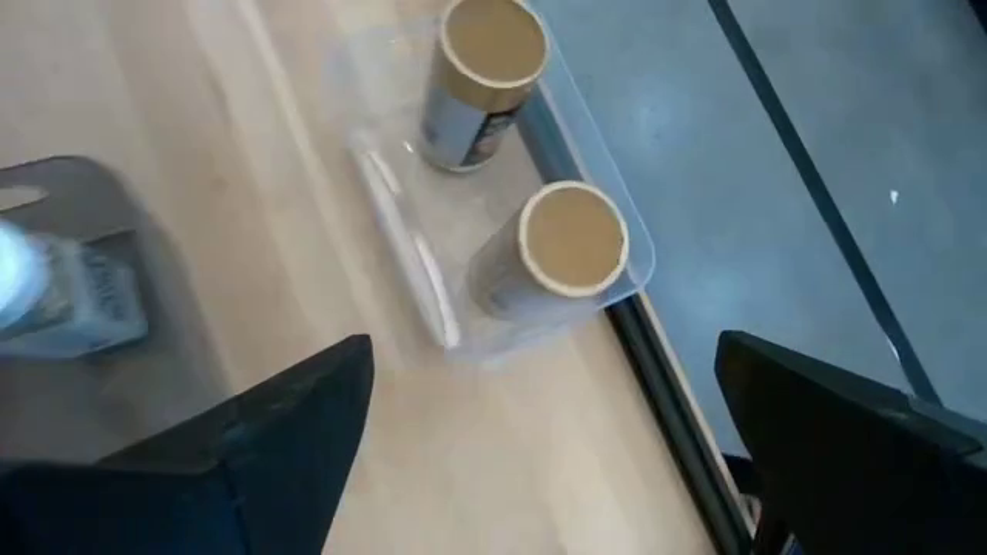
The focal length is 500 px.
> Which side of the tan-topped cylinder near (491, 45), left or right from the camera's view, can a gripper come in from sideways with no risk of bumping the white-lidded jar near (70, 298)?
right
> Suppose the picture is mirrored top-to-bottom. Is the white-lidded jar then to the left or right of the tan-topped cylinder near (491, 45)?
left
